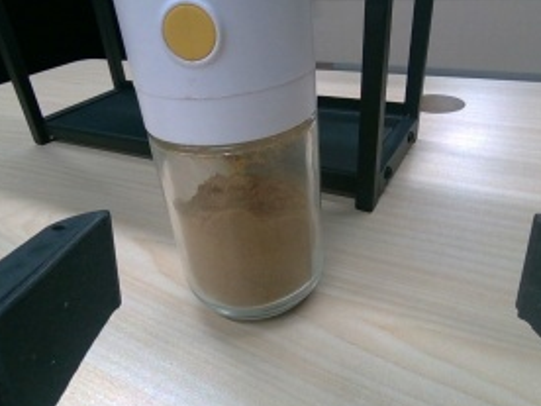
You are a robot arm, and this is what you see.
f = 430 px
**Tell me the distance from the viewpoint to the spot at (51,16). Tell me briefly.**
Measured from the camera, the spot at (51,16) is 90.4 centimetres away.

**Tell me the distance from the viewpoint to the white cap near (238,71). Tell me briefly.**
Measured from the camera, the white cap near (238,71) is 9.8 centimetres away.

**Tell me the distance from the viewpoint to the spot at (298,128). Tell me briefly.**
Measured from the camera, the spot at (298,128) is 11.4 centimetres away.

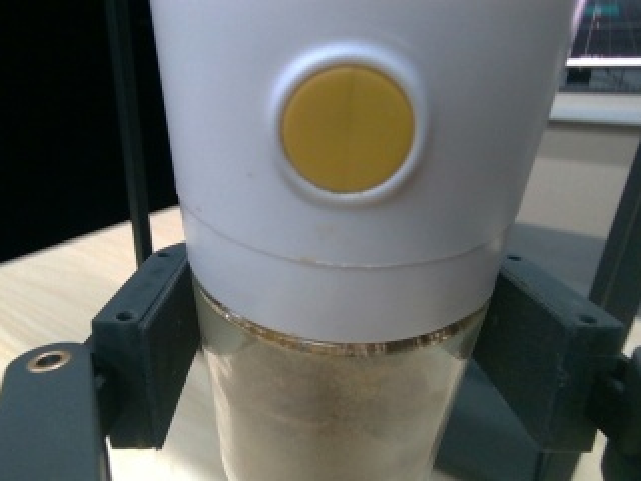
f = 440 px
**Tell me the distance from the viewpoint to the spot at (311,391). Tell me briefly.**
Measured from the camera, the spot at (311,391) is 7.0 centimetres away.

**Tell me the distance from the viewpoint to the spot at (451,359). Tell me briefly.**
Measured from the camera, the spot at (451,359) is 7.6 centimetres away.

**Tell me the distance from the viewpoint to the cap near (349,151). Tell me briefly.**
Measured from the camera, the cap near (349,151) is 5.1 centimetres away.

